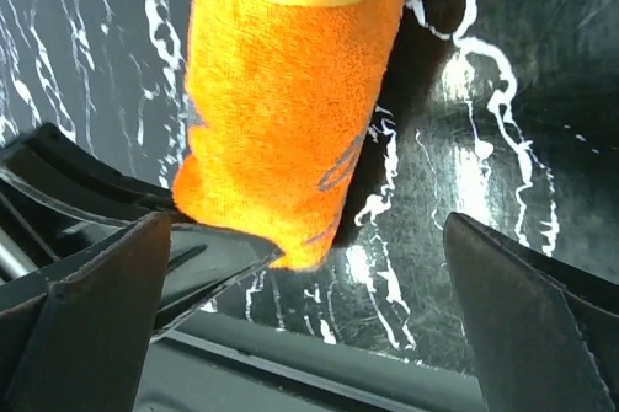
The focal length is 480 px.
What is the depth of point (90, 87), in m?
0.35
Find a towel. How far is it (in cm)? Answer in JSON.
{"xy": [294, 27], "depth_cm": 14.5}
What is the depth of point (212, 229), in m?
0.20
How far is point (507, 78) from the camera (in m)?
0.17
